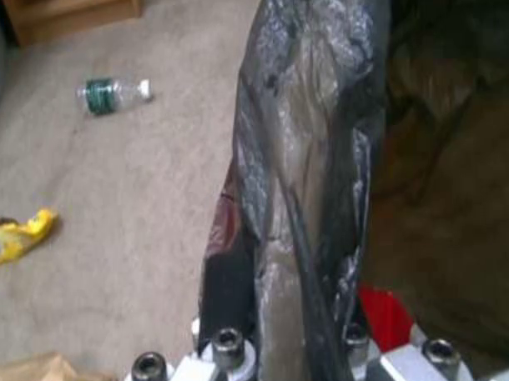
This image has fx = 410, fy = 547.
<question>Where along the depth axis is the small green-labelled bottle, counting from the camera? Report lengths in inches. Leave out the unit.</question>
<answer>39.3</answer>
<question>How long is the small green-labelled bottle at its longest point? Report lengths in inches. Leave out the unit.</question>
<answer>7.1</answer>
